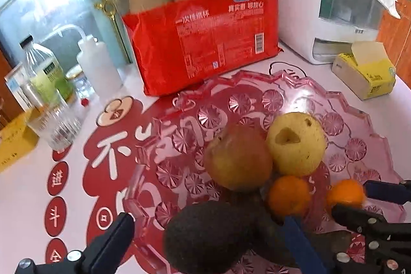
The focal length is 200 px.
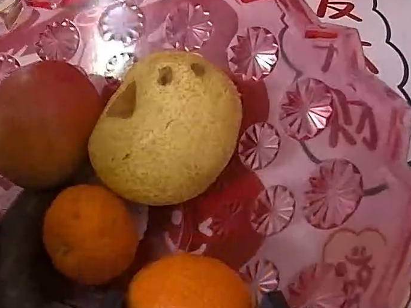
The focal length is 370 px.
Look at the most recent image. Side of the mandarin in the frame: left.
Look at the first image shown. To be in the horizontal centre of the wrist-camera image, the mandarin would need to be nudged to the left.
